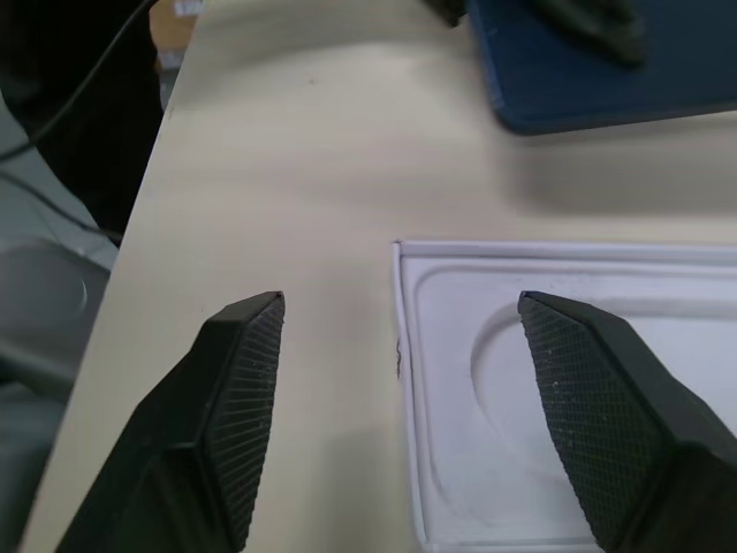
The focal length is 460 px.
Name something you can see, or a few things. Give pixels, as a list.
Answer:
- flat white insert (510, 375)

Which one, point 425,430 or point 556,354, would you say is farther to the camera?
point 425,430

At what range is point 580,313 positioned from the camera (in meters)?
0.080

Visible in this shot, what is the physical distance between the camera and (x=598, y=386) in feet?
0.230

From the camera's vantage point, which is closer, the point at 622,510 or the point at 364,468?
the point at 622,510

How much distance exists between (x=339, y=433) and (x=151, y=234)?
0.363 feet

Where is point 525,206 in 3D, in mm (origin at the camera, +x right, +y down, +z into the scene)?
(69, -29, 192)

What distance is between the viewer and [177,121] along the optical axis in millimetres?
220

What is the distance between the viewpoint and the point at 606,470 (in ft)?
0.223

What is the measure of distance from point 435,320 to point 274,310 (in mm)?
76

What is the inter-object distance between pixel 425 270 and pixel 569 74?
10.0 centimetres

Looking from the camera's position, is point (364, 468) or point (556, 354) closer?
point (556, 354)

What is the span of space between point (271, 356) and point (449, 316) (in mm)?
83

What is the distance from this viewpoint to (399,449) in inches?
5.25

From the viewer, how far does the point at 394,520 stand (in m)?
0.123

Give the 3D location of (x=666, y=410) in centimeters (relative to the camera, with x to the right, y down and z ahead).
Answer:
(4.1, 1.8, 6.0)

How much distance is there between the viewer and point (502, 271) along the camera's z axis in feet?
0.559

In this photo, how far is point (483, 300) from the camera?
0.162 meters
